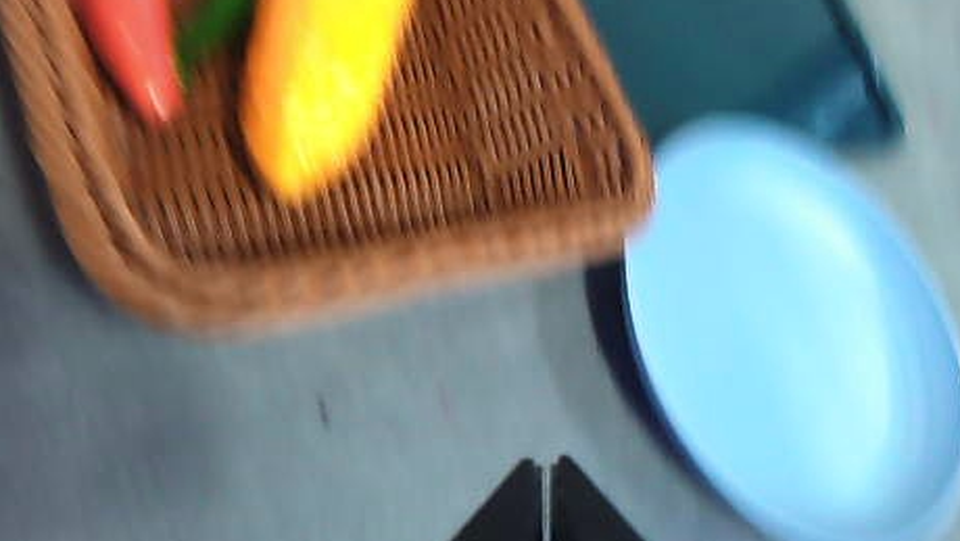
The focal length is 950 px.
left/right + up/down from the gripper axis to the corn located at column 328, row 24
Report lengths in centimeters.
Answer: Left 7.2 cm, up 3.4 cm.
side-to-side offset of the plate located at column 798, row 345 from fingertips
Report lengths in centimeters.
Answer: Right 11.7 cm.
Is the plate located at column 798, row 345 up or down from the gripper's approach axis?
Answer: Down.
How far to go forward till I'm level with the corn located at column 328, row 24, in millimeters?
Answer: 208 mm.
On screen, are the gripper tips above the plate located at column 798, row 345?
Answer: No.
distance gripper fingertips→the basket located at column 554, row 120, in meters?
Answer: 0.251 m.
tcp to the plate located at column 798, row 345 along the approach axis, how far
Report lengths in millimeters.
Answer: 298 mm.
